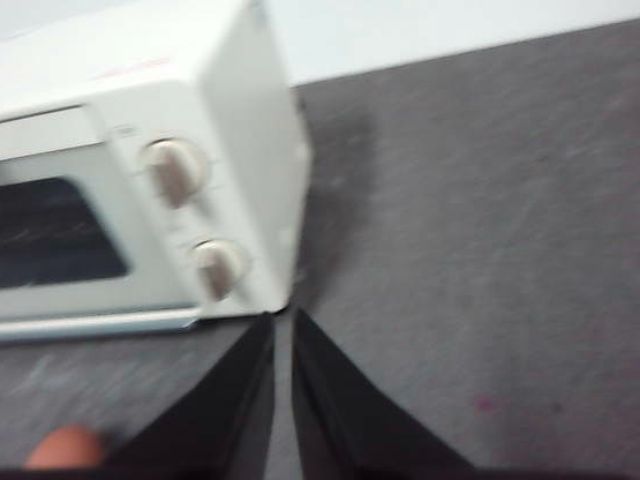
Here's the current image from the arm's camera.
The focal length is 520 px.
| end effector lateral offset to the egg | Left 124 mm. |
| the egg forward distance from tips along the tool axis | 126 mm. |
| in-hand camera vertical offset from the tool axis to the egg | Down 171 mm. |
